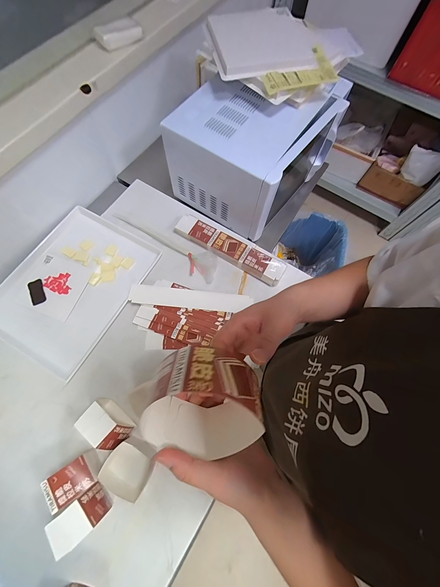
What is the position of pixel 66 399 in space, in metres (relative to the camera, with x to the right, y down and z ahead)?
(-0.373, 0.257, 0.579)

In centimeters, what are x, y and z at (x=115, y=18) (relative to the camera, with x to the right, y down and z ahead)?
(-26.4, -69.2, 60.2)

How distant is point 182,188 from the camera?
29.17 inches

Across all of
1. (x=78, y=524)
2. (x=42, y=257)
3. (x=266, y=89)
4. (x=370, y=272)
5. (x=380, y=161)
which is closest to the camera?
(x=370, y=272)

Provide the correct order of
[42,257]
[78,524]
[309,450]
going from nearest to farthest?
[309,450]
[78,524]
[42,257]

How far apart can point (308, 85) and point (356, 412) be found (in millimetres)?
686

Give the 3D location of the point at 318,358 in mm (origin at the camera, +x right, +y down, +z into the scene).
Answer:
(146, 97, 354)

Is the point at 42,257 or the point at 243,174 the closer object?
the point at 243,174

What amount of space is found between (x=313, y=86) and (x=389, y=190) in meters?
1.11

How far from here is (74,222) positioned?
29.36 inches

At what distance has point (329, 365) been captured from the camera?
1.073 ft

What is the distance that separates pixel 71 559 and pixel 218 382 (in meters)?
0.61

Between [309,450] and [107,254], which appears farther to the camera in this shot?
[107,254]

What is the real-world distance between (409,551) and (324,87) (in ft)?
2.68

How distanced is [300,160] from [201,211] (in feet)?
1.14

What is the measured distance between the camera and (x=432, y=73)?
0.86 metres

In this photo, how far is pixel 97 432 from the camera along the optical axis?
49.9 cm

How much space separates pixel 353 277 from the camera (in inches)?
13.85

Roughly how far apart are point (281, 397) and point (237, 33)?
3.108ft

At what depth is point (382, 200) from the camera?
143.9 centimetres

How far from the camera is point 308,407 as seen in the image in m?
0.32

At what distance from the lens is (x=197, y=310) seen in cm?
65.1

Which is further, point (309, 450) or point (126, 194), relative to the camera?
point (126, 194)
